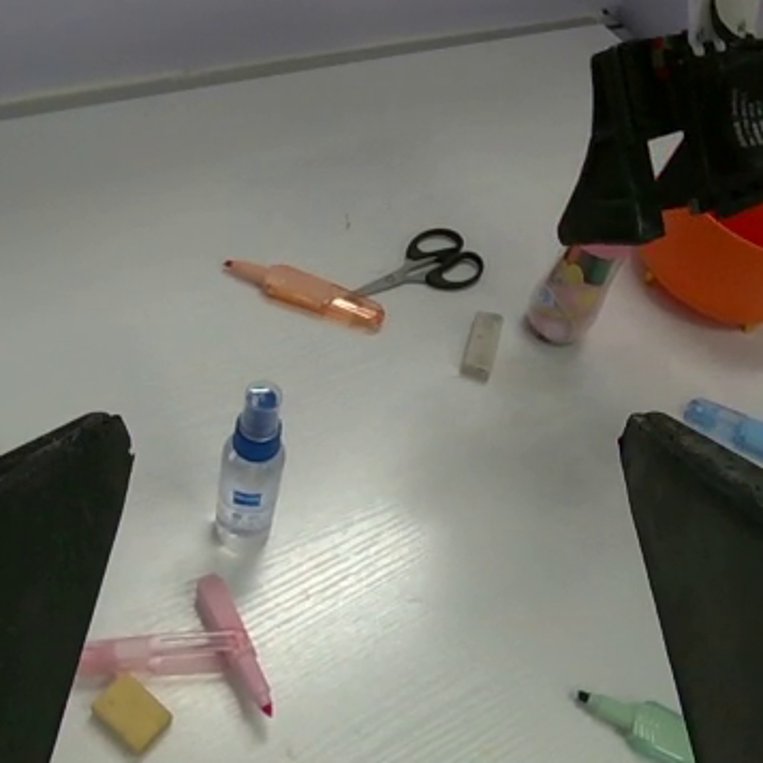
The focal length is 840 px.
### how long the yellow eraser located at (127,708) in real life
32 mm

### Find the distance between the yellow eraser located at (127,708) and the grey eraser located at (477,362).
301 mm

